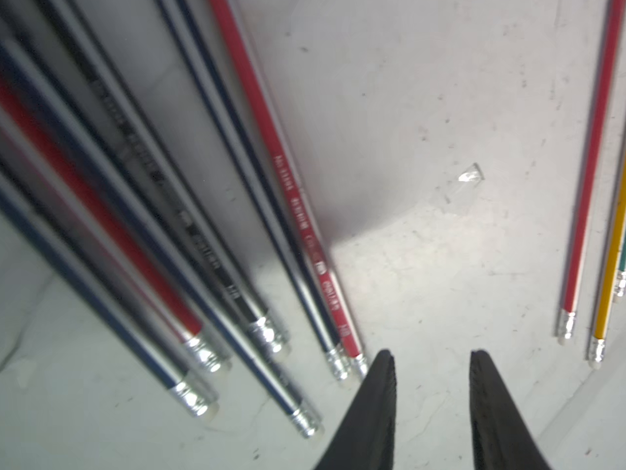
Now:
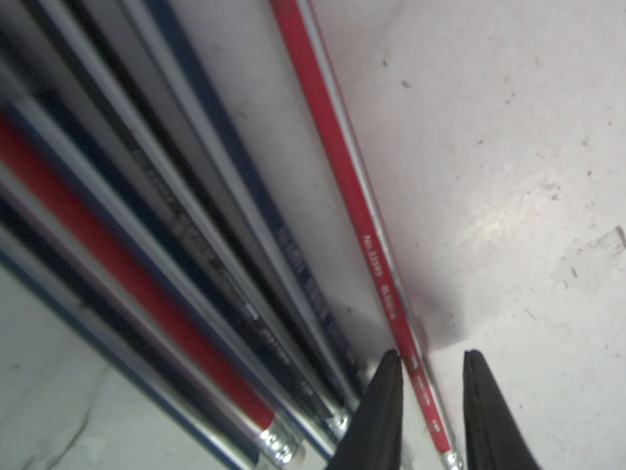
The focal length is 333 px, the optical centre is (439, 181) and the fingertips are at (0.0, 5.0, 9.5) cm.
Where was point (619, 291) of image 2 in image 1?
[484, 216]
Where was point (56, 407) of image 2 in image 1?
out of view
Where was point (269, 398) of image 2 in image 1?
[200, 305]
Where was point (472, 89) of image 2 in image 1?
[354, 55]
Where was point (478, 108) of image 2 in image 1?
[359, 69]
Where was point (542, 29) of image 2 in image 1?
[399, 17]
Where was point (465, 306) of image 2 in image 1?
[364, 226]
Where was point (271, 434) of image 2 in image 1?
[200, 341]
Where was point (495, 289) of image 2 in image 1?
[386, 213]
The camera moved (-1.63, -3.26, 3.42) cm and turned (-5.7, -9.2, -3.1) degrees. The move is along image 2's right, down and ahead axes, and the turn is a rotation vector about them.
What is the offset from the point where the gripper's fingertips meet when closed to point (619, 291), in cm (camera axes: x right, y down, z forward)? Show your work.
Same point in image 1: (484, 216)
Lens distortion: small
Without the rotation = (484, 216) rotated by (5.7, 9.2, 3.1) degrees = (539, 187)
Shift in y = 187 − 291 = -104 px
Pixels from centre = 187 − 181 = 6 px
Depth = (focal length × move down − pixels from centre × move ahead) / shift = (333 × (-3.26) − 6 × 3.42) / (-104) = (-1085.58 − 20.52) / (-104) = -1106.1 / (-104) = 10.6 cm
Right of the camera ≈ 5.7 cm
Down from the camera ≈ 3.3 cm
Offset = (right, down, depth) − fingertips = (5.7, 3.3, 10.6) − (0.0, 5.0, 9.5) = (5.7, -1.7, 1.1) cm
Between the fingers? no
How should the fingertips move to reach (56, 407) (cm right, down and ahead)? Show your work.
Same point in image 1: out of view, so can't triangulate
Depth ≈ 8.5 cm
Right of the camera ≈ -9.9 cm
Down from the camera ≈ 5.5 cm
Offset = (right, down, depth) − fingertips = (-9.9, 5.5, 8.5) − (0.0, 5.0, 9.5) = (-9.9, 0.5, -1.0) cm
Between the fingers? no
